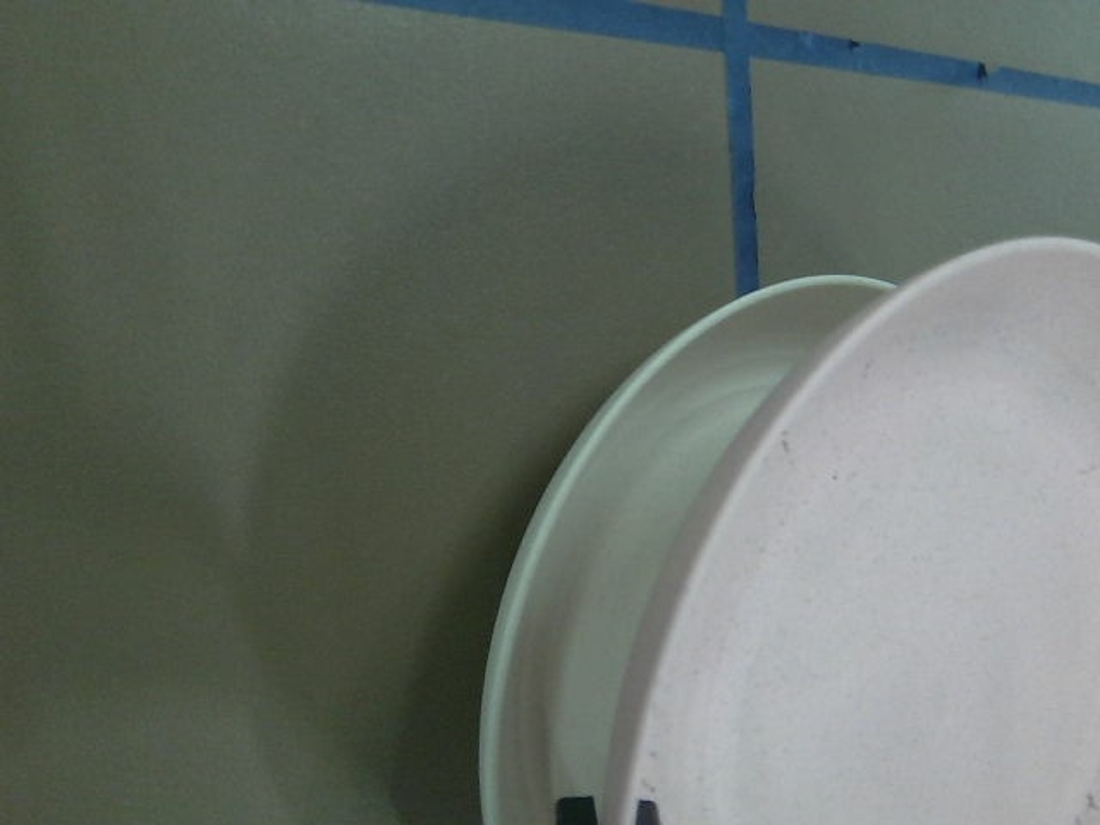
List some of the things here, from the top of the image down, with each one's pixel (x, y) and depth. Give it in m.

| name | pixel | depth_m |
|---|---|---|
| white plate | [585, 571] | 0.196 |
| white plate | [880, 604] | 0.187 |

